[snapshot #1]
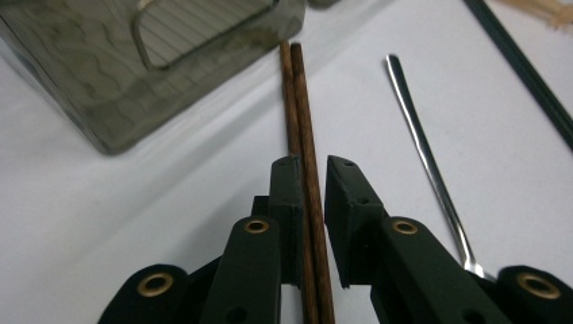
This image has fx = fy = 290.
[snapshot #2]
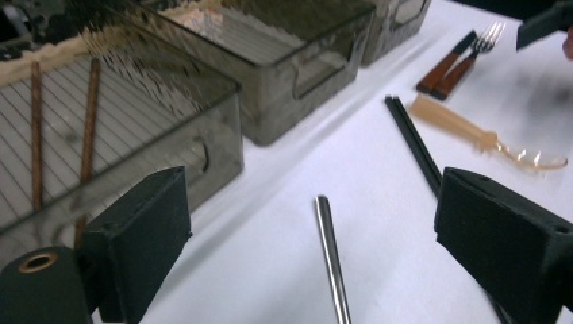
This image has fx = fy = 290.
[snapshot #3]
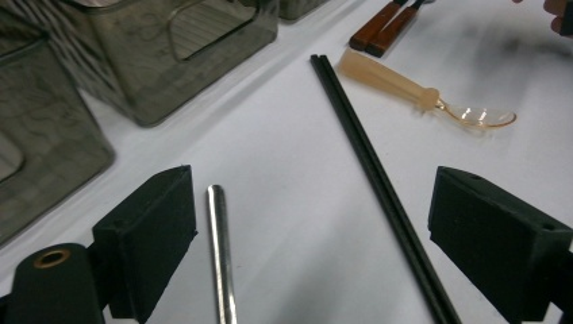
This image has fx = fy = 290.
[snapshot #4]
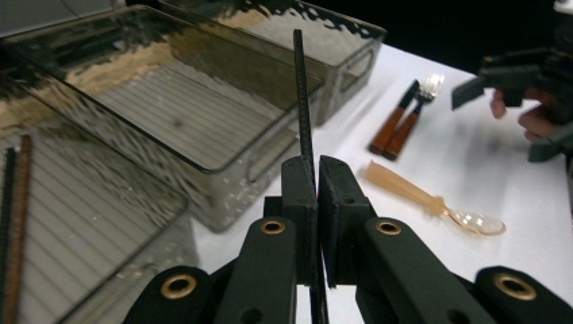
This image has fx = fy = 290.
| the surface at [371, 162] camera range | 28.9cm. |
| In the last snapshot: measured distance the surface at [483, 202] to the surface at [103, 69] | 44.4cm. |
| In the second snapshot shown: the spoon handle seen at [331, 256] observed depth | 18.9cm. |
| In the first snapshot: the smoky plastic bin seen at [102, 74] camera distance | 10.8cm. |
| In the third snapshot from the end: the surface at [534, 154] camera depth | 26.2cm. |
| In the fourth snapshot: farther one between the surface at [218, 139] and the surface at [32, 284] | The surface at [218, 139]. |
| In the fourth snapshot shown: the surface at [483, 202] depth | 29.2cm. |
